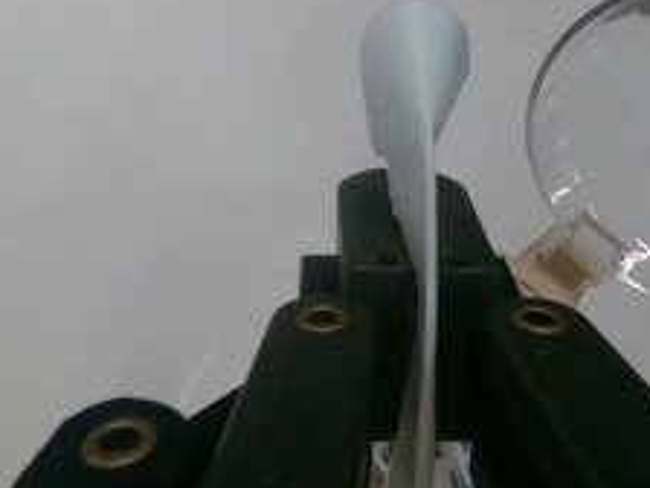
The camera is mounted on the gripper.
I need the depth offset of point (538,158) relative to point (340,326), please. Measure in mm. A rough figure will do. Number only. 80
Given point (523,149) and point (567,88), return the one farther from the camera. point (523,149)
Report the depth value at point (474,344). Measure in mm. A rough figure will do. Number only. 83
From the camera, how far is point (53,306) (mm)? A rough figure will do. Number only. 246
Find the depth of point (248,169). Measure in mm. A rough figure will do. Number only. 279
